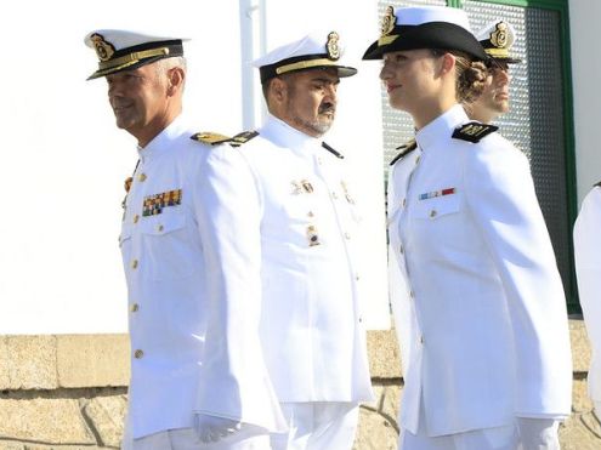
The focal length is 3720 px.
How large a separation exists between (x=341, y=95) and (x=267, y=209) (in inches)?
185

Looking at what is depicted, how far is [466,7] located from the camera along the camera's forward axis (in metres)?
19.0

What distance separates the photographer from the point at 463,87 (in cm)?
1051

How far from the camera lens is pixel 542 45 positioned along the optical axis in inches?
774

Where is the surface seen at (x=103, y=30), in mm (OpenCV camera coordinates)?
(-546, -539, 10328)

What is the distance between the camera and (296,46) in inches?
514

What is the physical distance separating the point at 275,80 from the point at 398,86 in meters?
2.84

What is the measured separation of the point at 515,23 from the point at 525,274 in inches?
391

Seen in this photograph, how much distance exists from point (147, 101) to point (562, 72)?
9.86m

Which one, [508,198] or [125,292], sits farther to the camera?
[125,292]

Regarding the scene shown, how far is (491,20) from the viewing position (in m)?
19.2

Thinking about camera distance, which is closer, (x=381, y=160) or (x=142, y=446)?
(x=142, y=446)

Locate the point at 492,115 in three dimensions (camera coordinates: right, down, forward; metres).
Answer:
(0.62, -0.35, 12.05)

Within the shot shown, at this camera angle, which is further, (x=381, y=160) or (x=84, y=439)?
(x=381, y=160)

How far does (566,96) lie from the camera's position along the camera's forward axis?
1973 centimetres

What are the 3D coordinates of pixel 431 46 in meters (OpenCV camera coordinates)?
(0.36, -0.49, 10.26)

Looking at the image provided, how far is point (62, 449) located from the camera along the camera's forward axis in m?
14.2

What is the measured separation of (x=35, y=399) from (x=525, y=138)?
6.01 metres

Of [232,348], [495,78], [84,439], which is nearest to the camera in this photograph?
[232,348]

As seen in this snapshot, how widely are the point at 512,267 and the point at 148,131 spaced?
1172 millimetres

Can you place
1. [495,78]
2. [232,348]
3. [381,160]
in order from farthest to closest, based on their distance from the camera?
[381,160] → [495,78] → [232,348]

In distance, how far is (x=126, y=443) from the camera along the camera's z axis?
9.64 meters

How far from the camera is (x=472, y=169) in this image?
9886 millimetres
